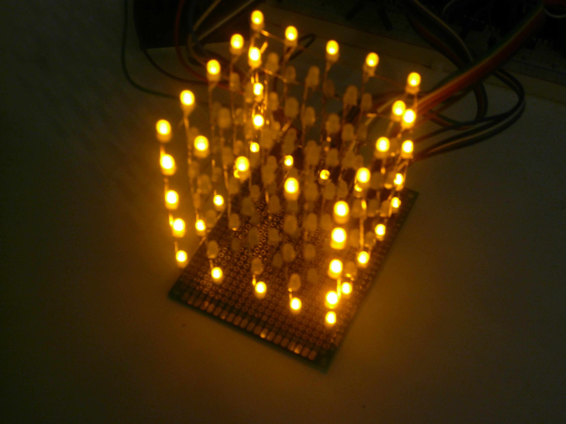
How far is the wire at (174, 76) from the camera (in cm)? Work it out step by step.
Edges: (141, 48), (202, 84)
True size ≈ 2.9 cm
Size in the image = √((202 − 141)² + (84 − 48)²) = 71 px
Focal length ≈ 900 px
Distance = focal length × true size ÷ size in the image = 900 × 2.9 ÷ 71 = 36.8 cm
